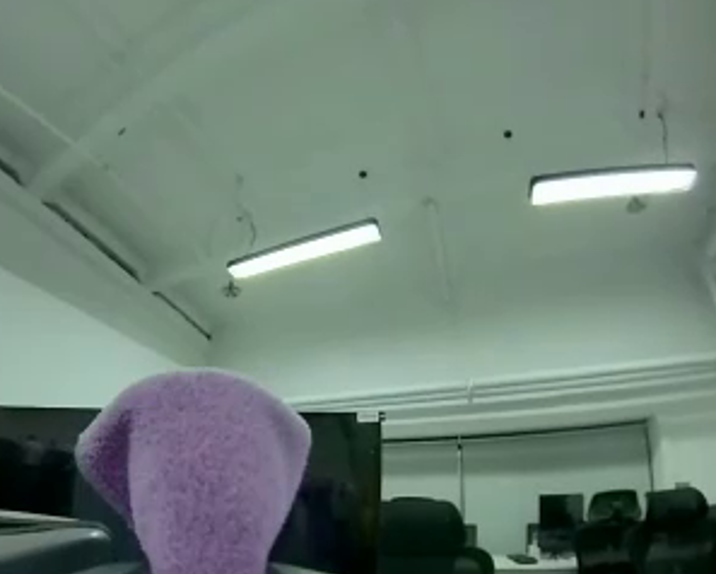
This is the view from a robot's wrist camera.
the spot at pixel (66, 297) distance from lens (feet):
8
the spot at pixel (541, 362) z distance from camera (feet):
10
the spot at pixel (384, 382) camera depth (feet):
11
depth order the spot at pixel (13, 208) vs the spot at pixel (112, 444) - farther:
spot at pixel (13, 208)
